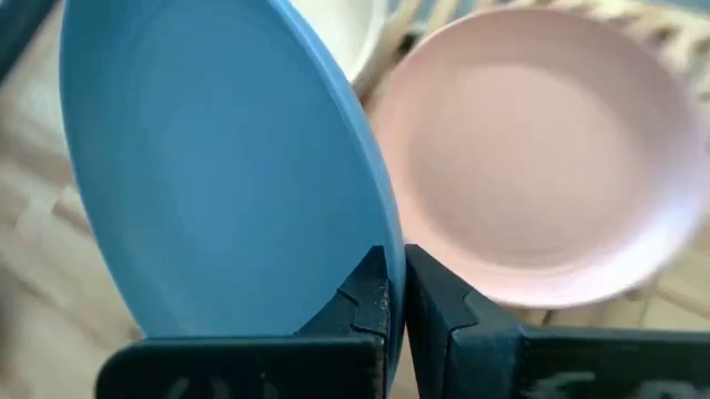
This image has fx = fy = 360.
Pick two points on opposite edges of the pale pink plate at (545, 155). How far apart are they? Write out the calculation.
Real size ≈ 19.1 cm
Opposite edges: (405, 58), (677, 250)
Size in pixels = √((677 - 405)² + (250 - 58)²) = 333 px
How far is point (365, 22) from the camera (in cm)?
25.2
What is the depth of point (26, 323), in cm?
47.2
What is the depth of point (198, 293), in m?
0.18
